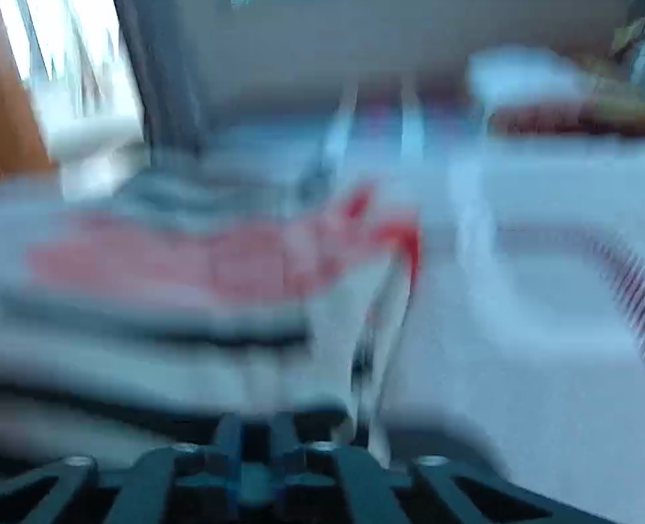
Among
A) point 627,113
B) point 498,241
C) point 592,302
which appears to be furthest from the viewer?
point 627,113

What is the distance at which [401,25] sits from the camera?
1657 millimetres

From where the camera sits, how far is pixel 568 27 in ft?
5.097

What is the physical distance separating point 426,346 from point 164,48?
5.632 ft

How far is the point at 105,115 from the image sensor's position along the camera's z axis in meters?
3.288

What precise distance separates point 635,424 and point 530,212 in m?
0.191

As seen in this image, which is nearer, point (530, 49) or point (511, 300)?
point (511, 300)

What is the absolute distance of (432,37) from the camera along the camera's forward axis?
1.664 metres

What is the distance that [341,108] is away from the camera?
1.587m

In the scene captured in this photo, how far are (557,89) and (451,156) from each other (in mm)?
890

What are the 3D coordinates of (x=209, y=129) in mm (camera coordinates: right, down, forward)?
(-420, -513, 1823)

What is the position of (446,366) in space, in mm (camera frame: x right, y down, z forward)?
(60, 49, 229)

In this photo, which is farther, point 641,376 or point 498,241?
point 498,241

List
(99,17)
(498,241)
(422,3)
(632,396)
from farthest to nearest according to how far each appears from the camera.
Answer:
1. (99,17)
2. (422,3)
3. (498,241)
4. (632,396)

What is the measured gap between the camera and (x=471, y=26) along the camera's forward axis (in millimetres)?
1623

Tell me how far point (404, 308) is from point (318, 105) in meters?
1.487

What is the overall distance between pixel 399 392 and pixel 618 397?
0.353 feet

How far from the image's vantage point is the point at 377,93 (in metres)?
1.696

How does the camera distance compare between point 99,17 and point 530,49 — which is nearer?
point 530,49

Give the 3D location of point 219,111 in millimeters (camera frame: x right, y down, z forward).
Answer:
(-387, -592, 1850)

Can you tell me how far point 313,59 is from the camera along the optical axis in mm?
1741

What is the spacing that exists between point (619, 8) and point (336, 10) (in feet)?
3.592

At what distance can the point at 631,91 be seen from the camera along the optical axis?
1.153 m
